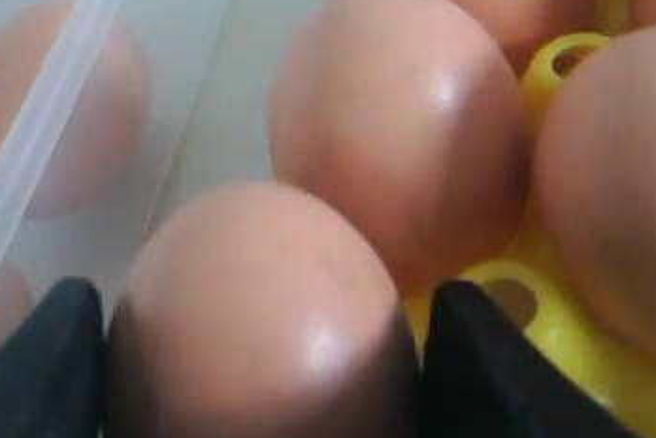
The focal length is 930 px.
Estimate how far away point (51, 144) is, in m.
0.177
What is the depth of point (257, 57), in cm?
25.3
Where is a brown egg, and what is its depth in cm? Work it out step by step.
Position in the image: (262, 367)
Opposite edges: (106, 387), (417, 387)
Apparent size = 417 - 106 = 311 px
Real size: about 3.5 cm
Distance from the camera = focal length * real size / apparent size = 930 * 3.5 / 311 = 10.5 cm
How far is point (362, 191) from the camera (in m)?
0.140
